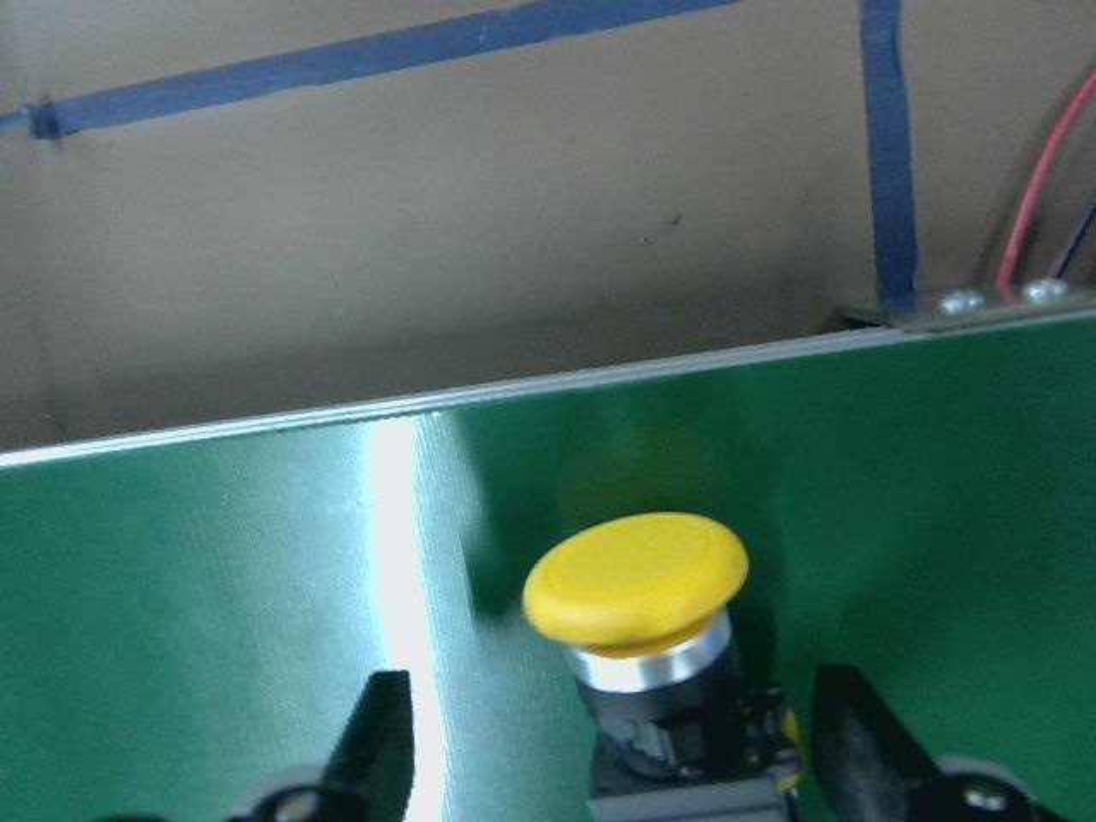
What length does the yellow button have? The physical length of the yellow button comes to roughly 4.0 centimeters.
